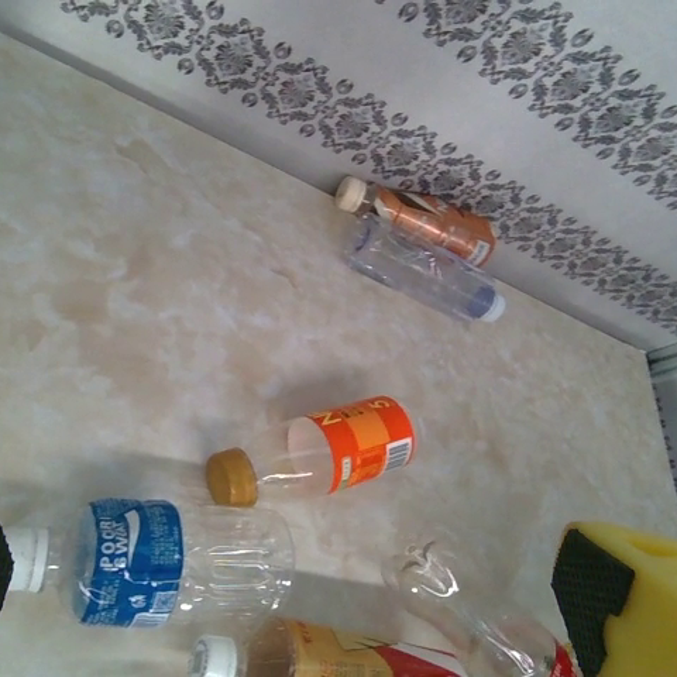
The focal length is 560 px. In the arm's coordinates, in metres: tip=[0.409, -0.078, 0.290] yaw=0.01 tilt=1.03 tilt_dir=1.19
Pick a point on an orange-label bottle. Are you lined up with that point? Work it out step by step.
Orange-label bottle: pixel (349, 444)
Spot straight below the gripper: (24, 586)
Error right in the image ≈ 0.188 m
Error up in the image ≈ 0.095 m
Image right, in the arm's axes = (cos(yaw), sin(yaw)) = (cos(0.01), sin(0.01)) = (1.000, 0.010)
Image up, in the arm's axes = (-sin(yaw), cos(yaw)) = (-0.010, 1.000)
Move = error right × image right + error up × image up = 0.188 × (1.000, 0.010) + 0.095 × (-0.010, 1.000) = (0.187, 0.097) m
Goal = tip + move = (0.409, -0.078) + (0.187, 0.097) = (0.596, 0.019) m
Length of the move = √(0.187² + 0.097²) = 0.211 m
Lined up (within 0.02 m)? 0.211 ≥ 0.02, so no
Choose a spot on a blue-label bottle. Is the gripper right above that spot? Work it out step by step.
Blue-label bottle: pixel (165, 560)
Spot straight below the gripper: (24, 586)
Error right in the image ≈ 0.064 m
Error up in the image ≈ 0.014 m
Image right, in the arm's axes = (cos(yaw), sin(yaw)) = (cos(0.01), sin(0.01)) = (1.000, 0.010)
Image up, in the arm's axes = (-sin(yaw), cos(yaw)) = (-0.010, 1.000)
Move = error right × image right + error up × image up = 0.064 × (1.000, 0.010) + 0.014 × (-0.010, 1.000) = (0.064, 0.015) m
Goal = tip + move = (0.409, -0.078) + (0.064, 0.015) = (0.473, -0.063) m
Length of the move = √(0.064² + 0.015²) = 0.066 m
Lined up (within 0.02 m)? 0.066 ≥ 0.02, so no
